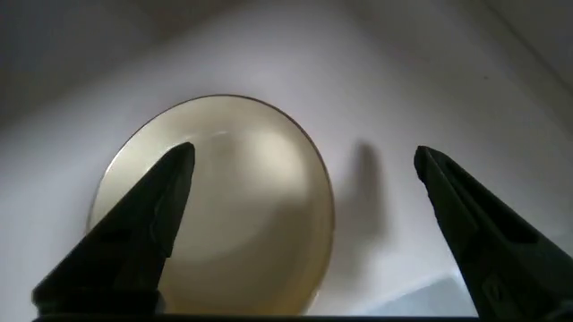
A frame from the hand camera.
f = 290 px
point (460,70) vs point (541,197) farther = Point (460,70)
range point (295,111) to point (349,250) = 10 cm
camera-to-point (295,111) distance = 20 cm
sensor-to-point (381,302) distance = 15 cm
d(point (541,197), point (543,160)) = 2 cm
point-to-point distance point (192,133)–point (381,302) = 14 cm
